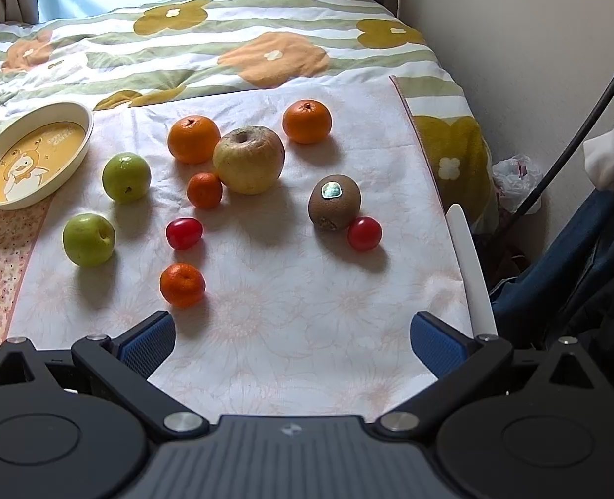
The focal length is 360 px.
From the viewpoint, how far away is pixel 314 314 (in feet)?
1.016

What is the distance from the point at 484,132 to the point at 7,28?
1909 millimetres

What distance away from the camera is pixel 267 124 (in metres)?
0.440

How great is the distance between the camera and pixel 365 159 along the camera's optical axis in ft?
1.353

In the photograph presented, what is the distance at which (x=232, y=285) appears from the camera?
32.1 cm

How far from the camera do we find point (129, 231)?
0.344 m

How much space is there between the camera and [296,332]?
29.9cm

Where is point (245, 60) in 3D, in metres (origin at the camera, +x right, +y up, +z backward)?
(-0.155, 0.481, -0.843)

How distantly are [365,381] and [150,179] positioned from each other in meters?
0.288

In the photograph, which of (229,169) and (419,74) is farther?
(419,74)

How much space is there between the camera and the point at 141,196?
35.8cm

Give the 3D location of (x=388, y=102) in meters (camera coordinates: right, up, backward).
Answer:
(0.114, 0.200, -0.467)

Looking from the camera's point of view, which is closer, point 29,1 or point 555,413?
point 555,413

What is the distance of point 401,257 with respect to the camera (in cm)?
34.1

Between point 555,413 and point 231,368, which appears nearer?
point 555,413

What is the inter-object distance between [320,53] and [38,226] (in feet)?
2.632

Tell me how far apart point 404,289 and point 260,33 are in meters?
0.914

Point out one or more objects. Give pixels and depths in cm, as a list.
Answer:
- big yellowish apple [249, 160]: 33.4 cm
- cloth [286, 329]: 30.0 cm
- kiwi [333, 202]: 33.4 cm
- small mandarin [182, 285]: 28.9 cm
